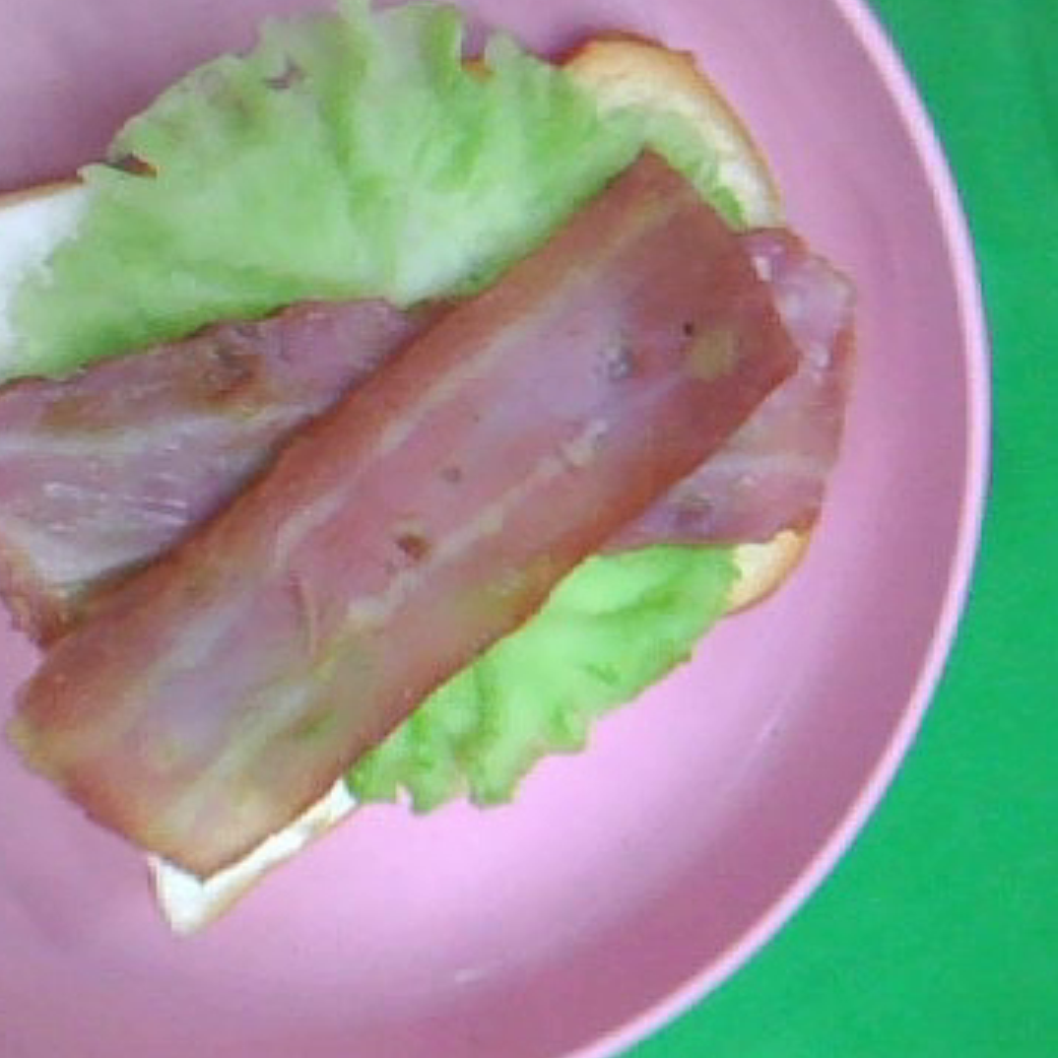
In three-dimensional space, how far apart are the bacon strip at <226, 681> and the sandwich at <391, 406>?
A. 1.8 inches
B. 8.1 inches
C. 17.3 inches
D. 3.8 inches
A
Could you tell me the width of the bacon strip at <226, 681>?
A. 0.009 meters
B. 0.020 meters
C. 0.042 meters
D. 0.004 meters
C
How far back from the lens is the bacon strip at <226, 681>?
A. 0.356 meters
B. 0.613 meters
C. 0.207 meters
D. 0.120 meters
C
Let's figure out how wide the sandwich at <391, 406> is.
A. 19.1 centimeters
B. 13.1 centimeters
B
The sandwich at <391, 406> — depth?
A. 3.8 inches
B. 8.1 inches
B
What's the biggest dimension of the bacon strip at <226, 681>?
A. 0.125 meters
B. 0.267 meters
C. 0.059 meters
A
